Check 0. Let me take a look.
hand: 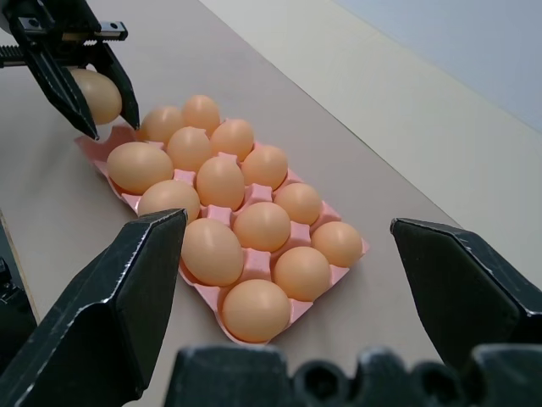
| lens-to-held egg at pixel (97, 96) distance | 25.0 centimeters. |
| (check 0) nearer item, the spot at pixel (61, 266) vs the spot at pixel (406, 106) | The spot at pixel (61, 266). |
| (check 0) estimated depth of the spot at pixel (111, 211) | 28.0 centimeters. |
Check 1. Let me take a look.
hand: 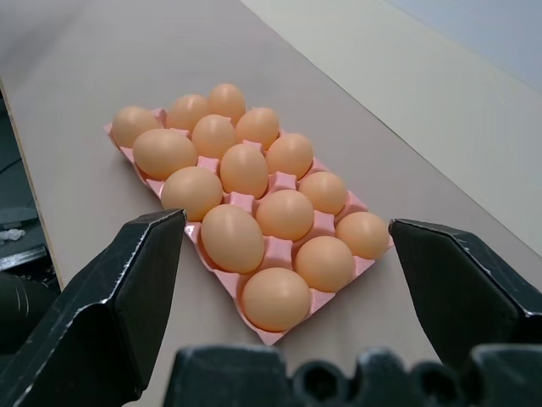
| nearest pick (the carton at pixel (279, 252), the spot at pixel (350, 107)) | The carton at pixel (279, 252). |
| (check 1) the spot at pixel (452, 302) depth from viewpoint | 7.2 centimeters. |
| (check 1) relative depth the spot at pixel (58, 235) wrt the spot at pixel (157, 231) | 17.4 centimeters. |
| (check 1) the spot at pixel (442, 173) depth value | 37.8 centimeters. |
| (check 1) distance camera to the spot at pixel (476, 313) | 6.6 centimeters. |
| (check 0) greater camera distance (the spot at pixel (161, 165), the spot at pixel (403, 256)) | The spot at pixel (161, 165). |
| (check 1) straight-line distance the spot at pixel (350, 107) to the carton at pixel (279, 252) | 28.1 centimeters. |
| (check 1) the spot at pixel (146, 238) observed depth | 7.1 centimeters. |
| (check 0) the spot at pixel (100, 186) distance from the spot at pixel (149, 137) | 6.1 centimeters. |
